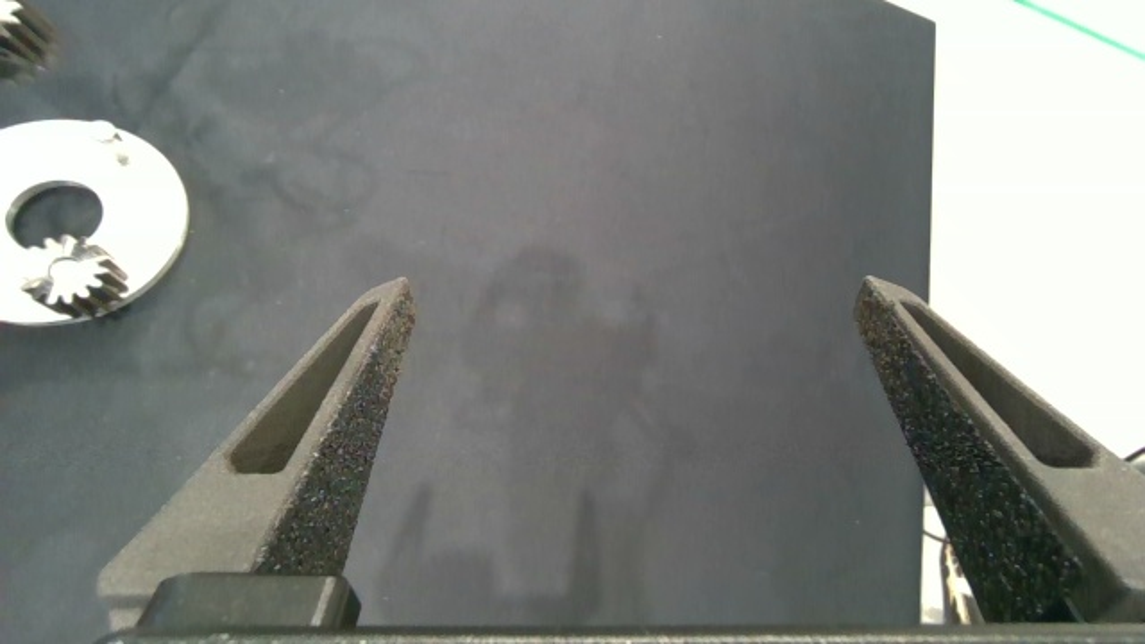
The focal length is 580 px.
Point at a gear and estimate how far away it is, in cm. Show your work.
Position in the image: (81, 285)
Edges: (62, 312), (96, 245)
Span in the image = √((96 - 62)² + (312 - 245)²) = 75 px
Real span ≈ 4.3 cm
Depth = focal length · real span / span in the image = 580 · 4.3 / 75 = 33.3 cm
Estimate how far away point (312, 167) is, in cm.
40.7
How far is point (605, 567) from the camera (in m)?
0.366
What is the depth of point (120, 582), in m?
0.063
